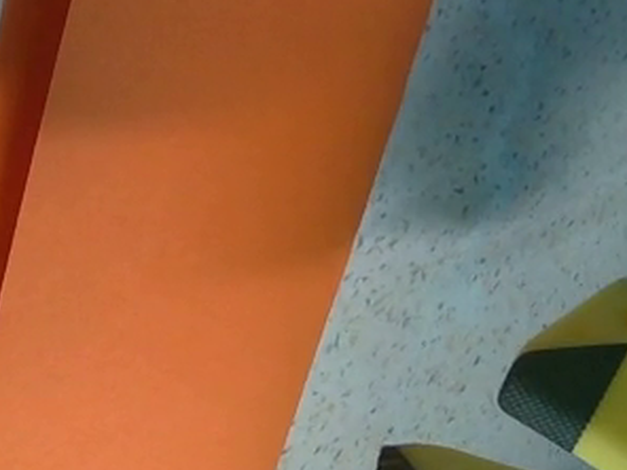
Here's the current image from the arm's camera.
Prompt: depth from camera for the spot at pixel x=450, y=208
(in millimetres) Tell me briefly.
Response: From the viewpoint of this photo, the spot at pixel x=450, y=208 is 228 mm away.

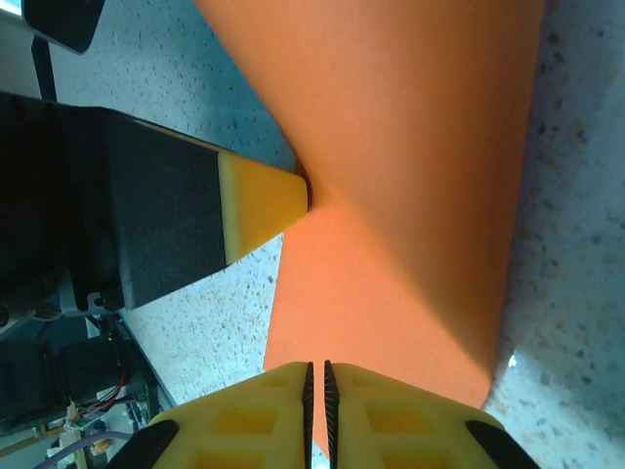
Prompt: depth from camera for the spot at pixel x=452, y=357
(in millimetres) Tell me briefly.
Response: From the viewpoint of this photo, the spot at pixel x=452, y=357 is 110 mm away.

